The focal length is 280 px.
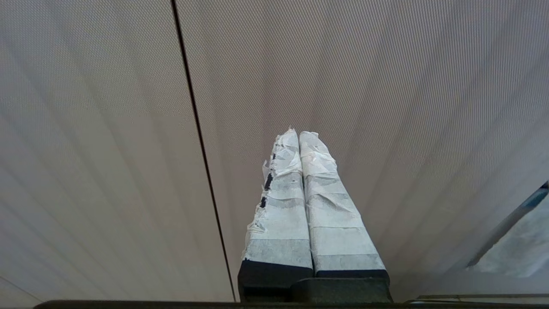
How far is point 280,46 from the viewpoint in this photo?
0.717 ft

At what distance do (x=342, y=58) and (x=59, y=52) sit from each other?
22.3cm

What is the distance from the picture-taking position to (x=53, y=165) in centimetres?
30.4

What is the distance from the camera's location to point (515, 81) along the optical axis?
24.7 centimetres

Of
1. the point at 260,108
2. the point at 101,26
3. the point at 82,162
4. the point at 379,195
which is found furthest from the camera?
the point at 379,195

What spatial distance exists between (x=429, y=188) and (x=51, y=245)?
1.831 feet

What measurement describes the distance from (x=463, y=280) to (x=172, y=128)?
2.156ft

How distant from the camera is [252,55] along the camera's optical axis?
0.731 ft

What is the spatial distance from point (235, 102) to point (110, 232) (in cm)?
30.6

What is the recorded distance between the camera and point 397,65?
0.234 metres

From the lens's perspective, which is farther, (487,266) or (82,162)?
(487,266)

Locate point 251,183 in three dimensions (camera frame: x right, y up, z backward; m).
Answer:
(-0.028, -0.032, -0.337)

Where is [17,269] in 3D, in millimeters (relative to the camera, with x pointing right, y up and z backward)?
(-455, -200, -492)

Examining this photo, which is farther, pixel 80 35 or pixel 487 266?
pixel 487 266

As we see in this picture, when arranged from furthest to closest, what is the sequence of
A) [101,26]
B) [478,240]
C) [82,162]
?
1. [478,240]
2. [82,162]
3. [101,26]

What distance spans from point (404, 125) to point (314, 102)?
98 millimetres

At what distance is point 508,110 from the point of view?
0.269m

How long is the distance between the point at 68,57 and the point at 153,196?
18.2 centimetres

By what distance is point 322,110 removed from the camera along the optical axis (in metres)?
0.264

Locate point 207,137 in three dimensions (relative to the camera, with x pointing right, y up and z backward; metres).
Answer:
(-0.068, 0.020, -0.281)

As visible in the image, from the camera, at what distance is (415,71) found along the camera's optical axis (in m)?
0.238

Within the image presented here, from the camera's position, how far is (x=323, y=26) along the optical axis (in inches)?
8.24
